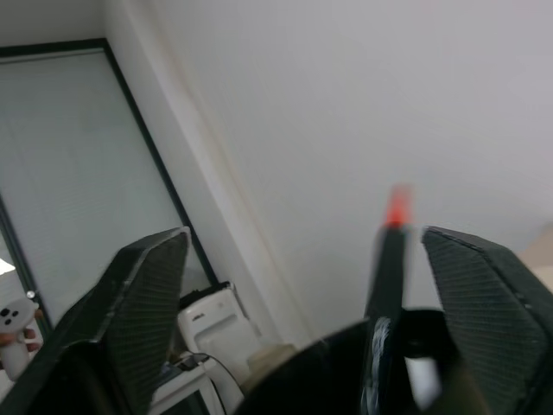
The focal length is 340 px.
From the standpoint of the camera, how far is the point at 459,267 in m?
0.085

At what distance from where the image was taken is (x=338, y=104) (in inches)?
32.14

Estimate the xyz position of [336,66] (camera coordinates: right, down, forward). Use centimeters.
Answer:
(14.0, -33.5, 78.8)

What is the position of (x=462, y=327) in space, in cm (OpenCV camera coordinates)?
(4.7, 2.9, 8.4)

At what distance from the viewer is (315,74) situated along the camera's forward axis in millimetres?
834

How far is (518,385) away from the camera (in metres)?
0.065

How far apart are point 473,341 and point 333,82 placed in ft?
2.640

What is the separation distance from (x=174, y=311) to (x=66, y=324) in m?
0.034

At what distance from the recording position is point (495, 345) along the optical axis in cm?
7.2

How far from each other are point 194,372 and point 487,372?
1073 millimetres

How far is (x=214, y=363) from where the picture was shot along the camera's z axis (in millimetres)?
1061

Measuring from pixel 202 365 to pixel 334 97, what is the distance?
2.805ft

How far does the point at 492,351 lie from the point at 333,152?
826 mm

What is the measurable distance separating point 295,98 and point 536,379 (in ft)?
2.989

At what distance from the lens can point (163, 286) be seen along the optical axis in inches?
3.33

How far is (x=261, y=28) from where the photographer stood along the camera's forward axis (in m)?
0.917

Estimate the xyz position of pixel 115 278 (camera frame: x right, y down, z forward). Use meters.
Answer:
(-0.033, 0.014, 0.069)

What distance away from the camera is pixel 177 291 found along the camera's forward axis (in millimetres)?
95
